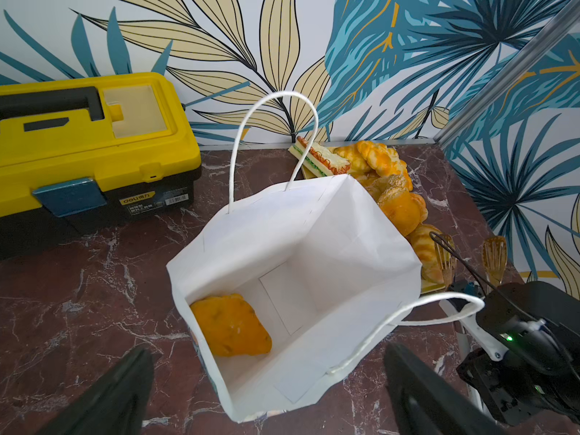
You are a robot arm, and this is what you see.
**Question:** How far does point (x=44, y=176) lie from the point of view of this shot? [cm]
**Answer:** 27.0 cm.

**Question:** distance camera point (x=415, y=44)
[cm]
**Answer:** 54.6 cm.

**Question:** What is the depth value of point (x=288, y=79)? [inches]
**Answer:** 20.3 in.

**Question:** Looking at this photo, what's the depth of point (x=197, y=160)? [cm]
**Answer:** 36.6 cm.

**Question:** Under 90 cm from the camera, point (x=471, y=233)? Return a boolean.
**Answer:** True

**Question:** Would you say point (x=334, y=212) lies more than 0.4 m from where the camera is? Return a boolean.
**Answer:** False

